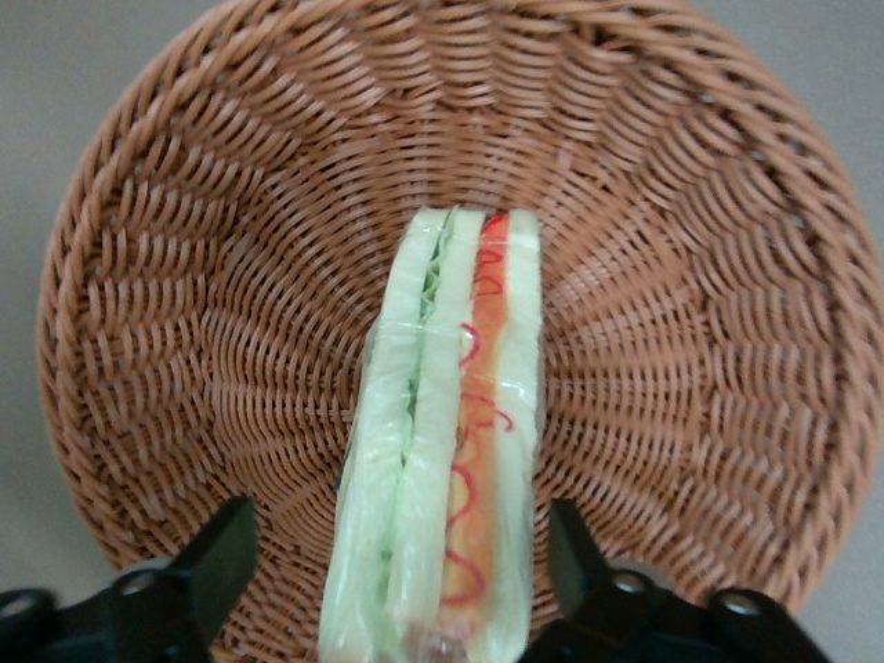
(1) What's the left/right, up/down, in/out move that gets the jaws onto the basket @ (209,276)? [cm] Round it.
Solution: left by 9 cm, then up by 7 cm, then forward by 8 cm
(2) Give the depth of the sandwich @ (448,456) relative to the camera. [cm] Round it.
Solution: 14 cm
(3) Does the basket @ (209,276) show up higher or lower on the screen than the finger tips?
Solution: higher
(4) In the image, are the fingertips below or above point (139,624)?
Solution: above
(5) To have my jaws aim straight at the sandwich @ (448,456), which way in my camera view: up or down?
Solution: up
